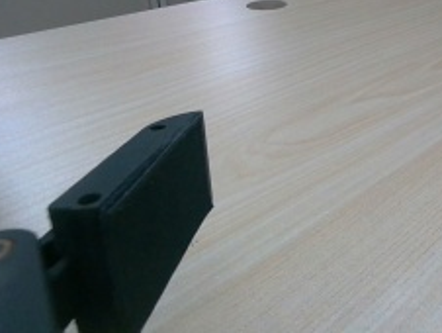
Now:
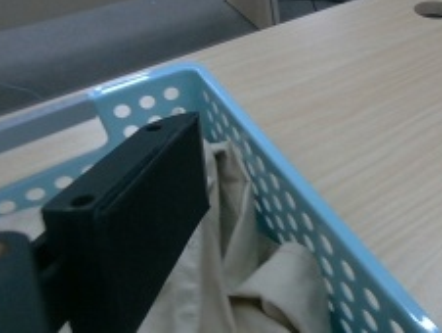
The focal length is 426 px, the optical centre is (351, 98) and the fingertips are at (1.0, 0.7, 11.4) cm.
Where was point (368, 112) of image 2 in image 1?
[154, 72]
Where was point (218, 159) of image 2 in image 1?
out of view
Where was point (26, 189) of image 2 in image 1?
out of view
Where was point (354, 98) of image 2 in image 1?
[146, 64]
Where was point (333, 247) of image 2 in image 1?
out of view
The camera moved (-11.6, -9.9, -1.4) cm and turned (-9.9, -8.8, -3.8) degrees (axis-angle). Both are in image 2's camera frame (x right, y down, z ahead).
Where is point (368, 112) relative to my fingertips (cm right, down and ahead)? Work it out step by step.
Match in image 1: (154, 72)
Lens distortion: small
Without the rotation = (154, 72) rotated by (9.9, 8.8, 3.8) degrees = (229, -11)
Parallax in x = 229 − 368 = -139 px
Pixels from centre = 229 − 351 = -122 px
Depth = (focal length × move right − pixels from centre × move ahead) / parallax = (426 × (-11.6) − (-122) × (-1.4)) / (-139) = (-4941.6 − 170.8) / (-139) = -5112.4 / (-139) = 36.8 cm
Right of the camera = (x − centre x) × depth / focal length = (368 − 351) × 36.8 / 426 = 1.5 cm
Down from the camera = (y − centre y) × depth / focal length = (112 − 98) × 36.8 / 426 = 1.2 cm
Offset = (right, down, depth) − fingertips = (1.5, 1.2, 36.8) − (1.0, 0.7, 11.4) = (0.5, 0.5, 25.4) cm
Between the fingers? no
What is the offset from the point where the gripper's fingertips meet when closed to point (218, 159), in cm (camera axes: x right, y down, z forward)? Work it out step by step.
Match in image 1: out of view, so can't triangulate
Depth by eye ≈ 24.6 cm
Right of the camera = (x − centre x) × depth / focal length = (218 − 351) × 24.6 / 426 = -7.7 cm
Down from the camera = (y − centre y) × depth / focal length = (159 − 98) × 24.6 / 426 = 3.5 cm
Offset = (right, down, depth) − fingertips = (-7.7, 3.5, 24.6) − (1.0, 0.7, 11.4) = (-8.7, 2.8, 13.2) cm
Between the fingers? no
